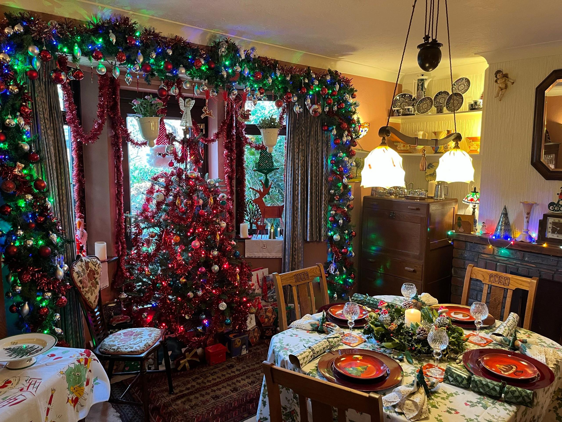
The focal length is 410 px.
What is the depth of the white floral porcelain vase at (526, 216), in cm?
372.3
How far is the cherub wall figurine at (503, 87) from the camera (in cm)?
384.4
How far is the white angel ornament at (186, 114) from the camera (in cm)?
359.0
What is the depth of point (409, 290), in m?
2.514
